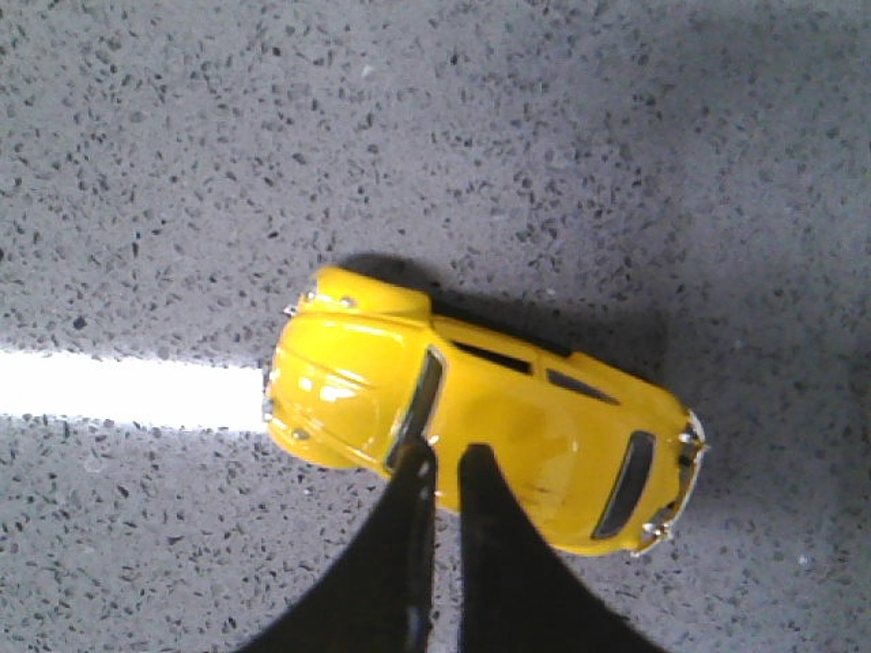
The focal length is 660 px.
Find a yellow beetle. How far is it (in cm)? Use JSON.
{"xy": [596, 449], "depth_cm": 14.5}
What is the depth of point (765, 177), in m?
0.18
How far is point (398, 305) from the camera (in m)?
0.16
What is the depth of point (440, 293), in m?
0.18
